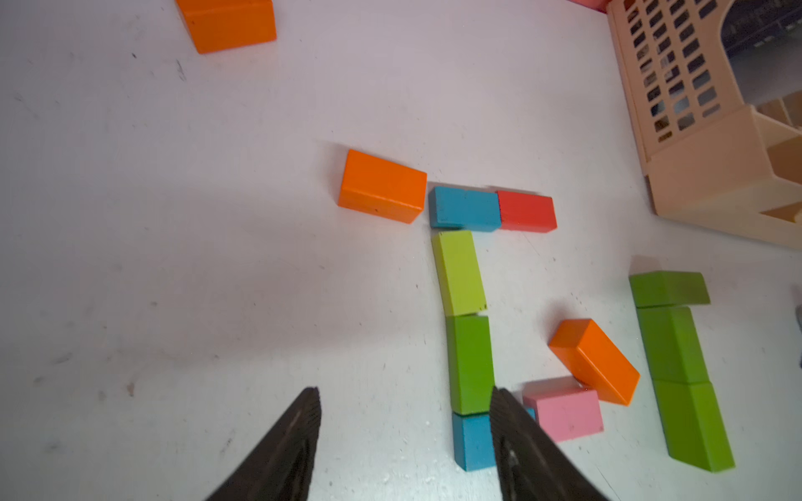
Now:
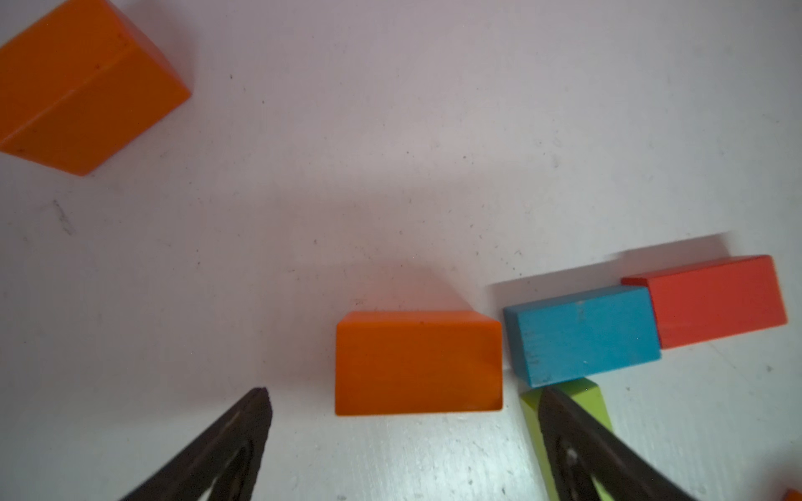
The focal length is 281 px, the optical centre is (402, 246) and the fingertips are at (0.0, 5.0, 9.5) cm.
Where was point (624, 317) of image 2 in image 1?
[485, 202]
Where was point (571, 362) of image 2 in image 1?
[458, 213]
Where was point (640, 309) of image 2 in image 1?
[493, 201]
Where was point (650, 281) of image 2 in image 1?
[498, 191]
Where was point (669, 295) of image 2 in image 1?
[506, 199]
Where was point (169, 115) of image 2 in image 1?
[261, 44]
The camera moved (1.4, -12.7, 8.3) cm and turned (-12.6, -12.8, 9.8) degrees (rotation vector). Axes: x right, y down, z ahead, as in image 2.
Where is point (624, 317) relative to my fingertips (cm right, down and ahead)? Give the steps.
In image 1: (485, 202)
Lens distortion: small
Corrected for the turn = (485, 202) rotated by (12.6, 12.8, -9.8) degrees = (552, 105)
Parallax in y = 105 - 317 = -212 px
Pixels from centre = 105 - 246 = -141 px
Depth = (focal length * move down - pixels from centre * move ahead) / parallax = (281 * (-12.7) - (-141) * 8.3) / (-212) = (-3568.7 - (-1170.3)) / (-212) = -2398.4 / (-212) = 11.3 cm
Right of the camera ~ 8.9 cm
Down from the camera ~ 2.7 cm
From the fingertips = (right, down, depth) - fingertips = (8.9, 2.7, 11.3) - (0.0, 5.0, 9.5) = (8.9, -2.3, 1.8) cm
Would closing now pinch that exact spot? no
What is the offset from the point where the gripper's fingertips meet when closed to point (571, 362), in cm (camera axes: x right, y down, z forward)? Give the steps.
In image 1: (458, 213)
Lens distortion: small
Corrected for the turn = (458, 213) rotated by (12.6, 12.8, -9.8) degrees = (520, 126)
Parallax in y = 126 - 362 = -236 px
Pixels from centre = 126 - 246 = -120 px
Depth = (focal length * move down - pixels from centre * move ahead) / parallax = (281 * (-12.7) - (-120) * 8.3) / (-236) = (-3568.7 - (-996)) / (-236) = -2572.7 / (-236) = 10.9 cm
Right of the camera ~ 6.6 cm
Down from the camera ~ 4.2 cm
From the fingertips = (right, down, depth) - fingertips = (6.6, 4.2, 10.9) - (0.0, 5.0, 9.5) = (6.6, -0.8, 1.4) cm
Would closing now pinch that exact spot? no
